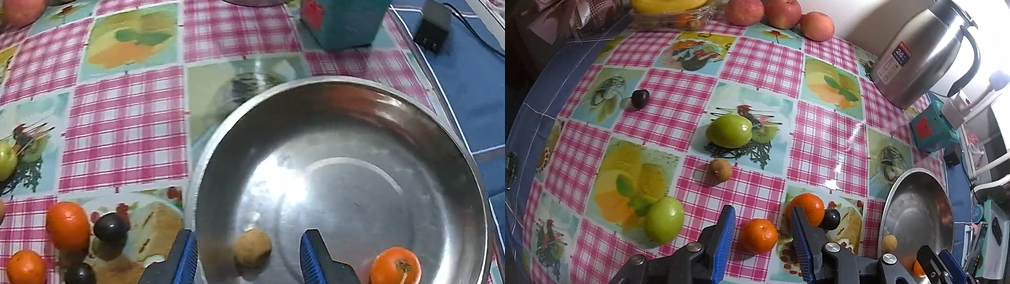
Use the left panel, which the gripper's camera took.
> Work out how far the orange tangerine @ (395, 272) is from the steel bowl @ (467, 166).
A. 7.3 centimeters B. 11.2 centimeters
B
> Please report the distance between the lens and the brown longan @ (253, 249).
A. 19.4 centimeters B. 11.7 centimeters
A
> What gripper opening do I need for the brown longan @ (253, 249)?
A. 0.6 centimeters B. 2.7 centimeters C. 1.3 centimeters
B
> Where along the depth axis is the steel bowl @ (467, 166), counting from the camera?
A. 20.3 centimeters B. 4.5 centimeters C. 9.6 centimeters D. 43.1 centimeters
A
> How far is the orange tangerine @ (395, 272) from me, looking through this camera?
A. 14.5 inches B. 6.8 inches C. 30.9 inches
B
